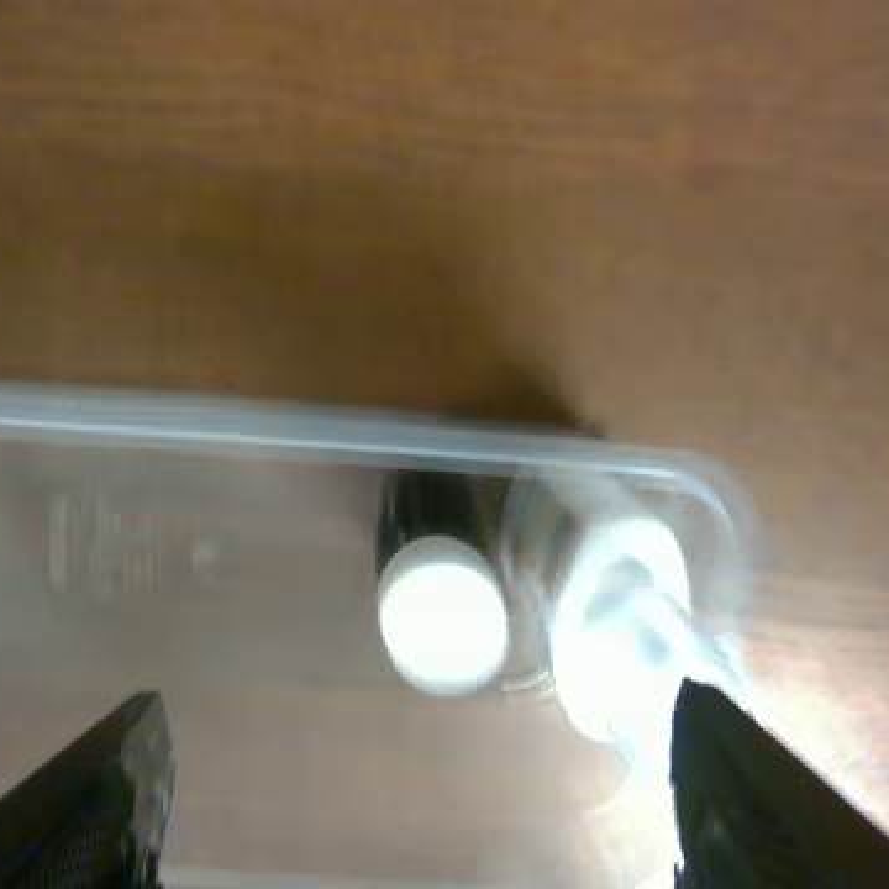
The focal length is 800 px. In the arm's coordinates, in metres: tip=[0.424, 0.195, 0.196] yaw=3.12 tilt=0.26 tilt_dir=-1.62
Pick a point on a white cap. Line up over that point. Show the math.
White cap: at (438, 606)
Where the gripper would land: (388, 442)
Error right in the picture ≈ 0.011 m
Error up in the picture ≈ -0.019 m
Picture right, in the arm's axes = (cos(yaw), sin(yaw)) = (cos(3.12), sin(3.12)) = (-1.000, 0.022)
Picture up, in the arm's axes = (-sin(yaw), cos(yaw)) = (-0.022, -1.000)
Move = error right × picture right + error up × picture up = 0.011 × (-1.000, 0.022) + (-0.019) × (-0.022, -1.000) = (-0.011, 0.019) m
Goal = tip + move = (0.424, 0.195) + (-0.011, 0.019) = (0.413, 0.214) m
Length of the move = √((-0.011)² + 0.019²) = 0.022 m
Already lined up (within 0.02 m)? 0.022 ≥ 0.02, so no
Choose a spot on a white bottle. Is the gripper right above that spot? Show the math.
White bottle: at (621, 618)
Where the gripper would land: (388, 442)
Error right in the picture ≈ 0.054 m
Error up in the picture ≈ -0.022 m
Picture right, in the arm's axes = (cos(yaw), sin(yaw)) = (cos(3.12), sin(3.12)) = (-1.000, 0.022)
Picture up, in the arm's axes = (-sin(yaw), cos(yaw)) = (-0.022, -1.000)
Move = error right × picture right + error up × picture up = 0.054 × (-1.000, 0.022) + (-0.022) × (-0.022, -1.000) = (-0.054, 0.023) m
Goal = tip + move = (0.424, 0.195) + (-0.054, 0.023) = (0.370, 0.218) m
Length of the move = √((-0.054)² + 0.023²) = 0.059 m
Lined up (within 0.02 m)? 0.059 ≥ 0.02, so no
